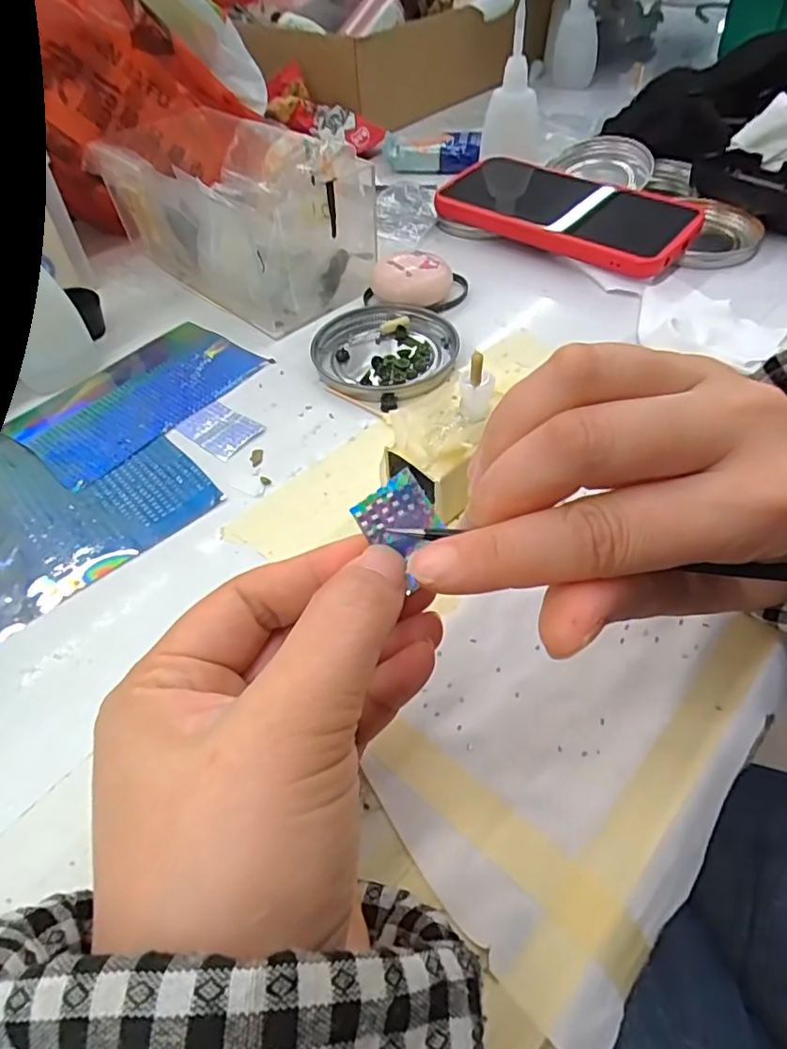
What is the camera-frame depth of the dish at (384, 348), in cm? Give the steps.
Edges: (309, 349), (456, 361)
True size across the line of sight ~ 8.2 cm
Size in pixels = sqrt((456 - 309)**2 + (361 - 349)**2) = 147 px
Focal length ~ 590 px
Depth = focal length * true size / size in pixels = 590 * 8.2 / 147 = 32.9 cm
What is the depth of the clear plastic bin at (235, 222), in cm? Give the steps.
Edges: (99, 141), (355, 292)
True size across the line of sight ~ 18.6 cm
Size in pixels = sqrt((355 - 99)**2 + (292 - 141)**2) = 297 px
Depth = focal length * true size / size in pixels = 590 * 18.6 / 297 = 36.9 cm
